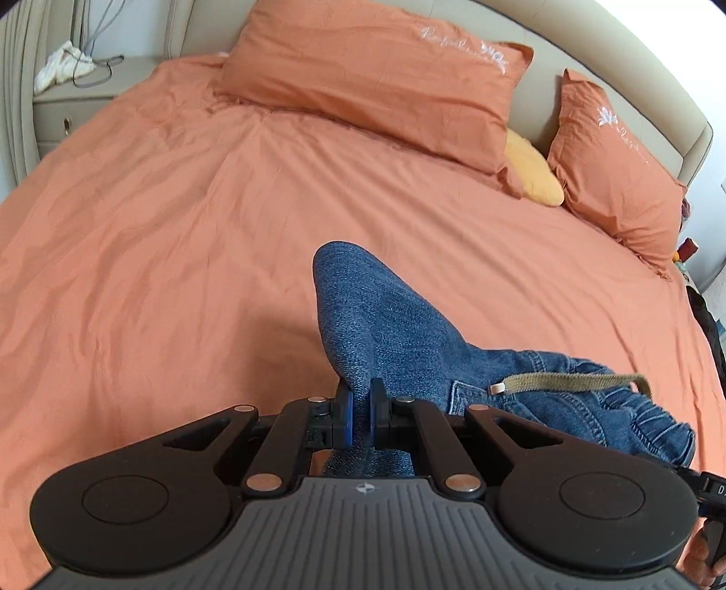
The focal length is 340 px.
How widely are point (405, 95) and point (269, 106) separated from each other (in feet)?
0.854

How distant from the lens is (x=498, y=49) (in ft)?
1.810

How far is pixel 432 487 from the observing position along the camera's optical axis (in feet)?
0.189

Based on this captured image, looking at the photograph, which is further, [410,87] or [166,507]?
[410,87]

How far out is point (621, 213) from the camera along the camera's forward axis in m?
0.687

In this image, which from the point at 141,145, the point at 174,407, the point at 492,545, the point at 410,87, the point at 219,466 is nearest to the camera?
the point at 492,545

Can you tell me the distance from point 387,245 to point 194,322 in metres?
0.248

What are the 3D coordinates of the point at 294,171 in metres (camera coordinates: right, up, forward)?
(-0.104, 0.185, 0.445)

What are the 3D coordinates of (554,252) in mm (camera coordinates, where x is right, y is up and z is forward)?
(354, 91, 553)

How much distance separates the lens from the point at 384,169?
523mm

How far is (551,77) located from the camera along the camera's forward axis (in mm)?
647

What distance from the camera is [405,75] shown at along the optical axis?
522 millimetres

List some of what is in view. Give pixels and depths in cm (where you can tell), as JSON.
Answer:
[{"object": "beige headboard", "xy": [681, 123]}, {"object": "yellow cushion", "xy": [533, 170], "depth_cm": 67.3}, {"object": "olive webbing belt", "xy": [572, 382]}, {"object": "orange bed sheet", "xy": [182, 250], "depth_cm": 30.2}, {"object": "nightstand", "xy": [73, 105]}]

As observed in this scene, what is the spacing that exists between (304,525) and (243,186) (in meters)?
0.420

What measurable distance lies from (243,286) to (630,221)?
964 mm

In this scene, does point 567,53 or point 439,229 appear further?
point 567,53

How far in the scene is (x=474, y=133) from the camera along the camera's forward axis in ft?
1.890

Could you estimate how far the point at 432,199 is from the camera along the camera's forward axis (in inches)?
20.07
